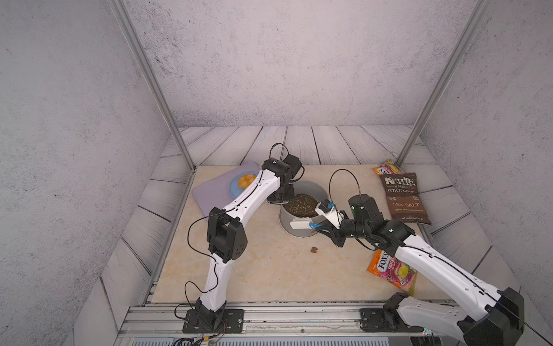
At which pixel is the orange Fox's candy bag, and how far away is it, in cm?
(389, 168), 117.5 cm
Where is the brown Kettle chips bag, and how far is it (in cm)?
(406, 206), 103.0 cm
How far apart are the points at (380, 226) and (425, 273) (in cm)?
14.1
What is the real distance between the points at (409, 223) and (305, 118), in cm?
67.6
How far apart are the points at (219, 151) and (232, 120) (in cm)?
21.1
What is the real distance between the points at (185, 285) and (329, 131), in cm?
90.2
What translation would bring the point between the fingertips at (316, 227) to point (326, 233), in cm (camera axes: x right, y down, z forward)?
2.9, 1.3, -3.0
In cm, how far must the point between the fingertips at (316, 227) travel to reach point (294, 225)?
10.0
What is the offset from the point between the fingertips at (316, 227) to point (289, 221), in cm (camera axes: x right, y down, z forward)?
-9.0, -0.8, 7.0
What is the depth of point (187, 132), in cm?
109.9
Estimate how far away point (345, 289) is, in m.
0.82
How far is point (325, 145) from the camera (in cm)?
116.9
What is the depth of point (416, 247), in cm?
49.6
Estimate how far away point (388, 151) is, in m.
1.21
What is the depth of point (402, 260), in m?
0.52
